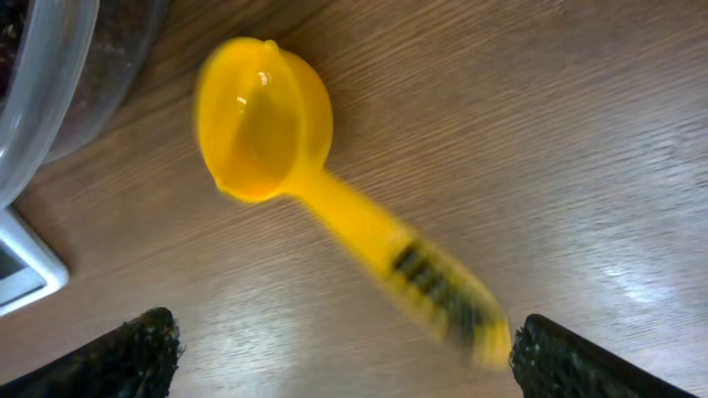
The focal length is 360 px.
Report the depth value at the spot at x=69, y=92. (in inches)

Roughly 4.8 in from the viewpoint.

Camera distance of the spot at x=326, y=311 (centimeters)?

It's roughly 21.9 cm from the lens.

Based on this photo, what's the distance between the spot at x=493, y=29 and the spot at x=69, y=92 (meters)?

Around 0.162 m, point to point.

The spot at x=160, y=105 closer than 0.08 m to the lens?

nope

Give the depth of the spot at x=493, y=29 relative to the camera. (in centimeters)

Estimated at 14.8 cm.

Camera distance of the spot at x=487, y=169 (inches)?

It's about 6.7 in away.

